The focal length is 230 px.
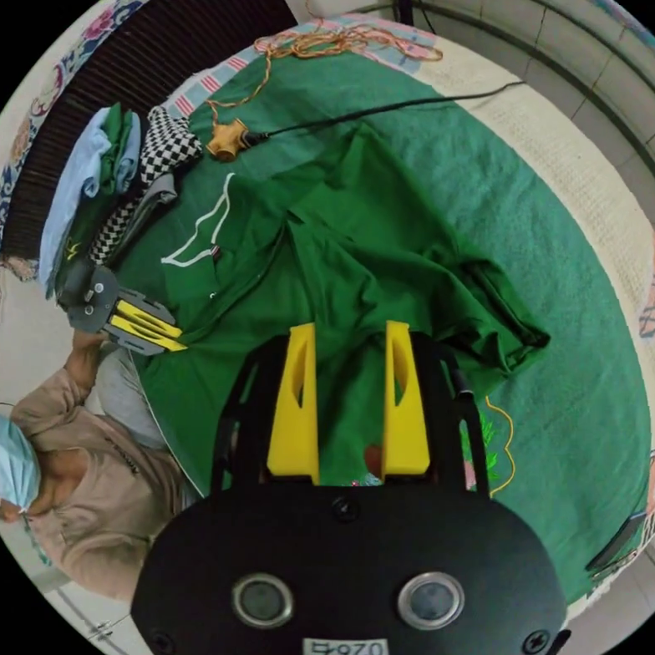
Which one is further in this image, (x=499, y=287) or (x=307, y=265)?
(x=307, y=265)

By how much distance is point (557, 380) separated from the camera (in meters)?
0.26

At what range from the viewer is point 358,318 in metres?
0.37

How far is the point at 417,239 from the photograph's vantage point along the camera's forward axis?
1.104 ft

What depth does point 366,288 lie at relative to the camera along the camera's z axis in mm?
357

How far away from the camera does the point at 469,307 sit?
0.28 meters

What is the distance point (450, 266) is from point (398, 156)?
0.22 meters

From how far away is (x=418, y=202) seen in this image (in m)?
0.33

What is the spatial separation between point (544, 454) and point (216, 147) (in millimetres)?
990

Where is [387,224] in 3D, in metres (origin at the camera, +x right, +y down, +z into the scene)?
(0.095, -0.169, 0.353)

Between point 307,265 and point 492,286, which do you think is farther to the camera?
point 307,265

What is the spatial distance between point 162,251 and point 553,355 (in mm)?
906

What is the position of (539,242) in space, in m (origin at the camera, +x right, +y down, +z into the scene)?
(0.345, -0.143, 0.270)

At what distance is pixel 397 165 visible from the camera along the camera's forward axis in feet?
1.10

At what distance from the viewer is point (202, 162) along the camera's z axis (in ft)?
1.71

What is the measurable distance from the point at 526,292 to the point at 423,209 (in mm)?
214

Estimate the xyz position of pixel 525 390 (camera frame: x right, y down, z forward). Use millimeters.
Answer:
(323, 104, 288)

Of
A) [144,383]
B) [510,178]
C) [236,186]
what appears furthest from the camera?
[144,383]

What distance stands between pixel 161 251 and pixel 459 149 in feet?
2.43

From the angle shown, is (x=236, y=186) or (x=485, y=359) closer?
(x=485, y=359)

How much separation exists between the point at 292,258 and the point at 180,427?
1.648 feet

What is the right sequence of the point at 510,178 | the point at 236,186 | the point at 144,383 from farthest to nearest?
the point at 144,383, the point at 236,186, the point at 510,178

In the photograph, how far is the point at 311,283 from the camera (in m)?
0.39
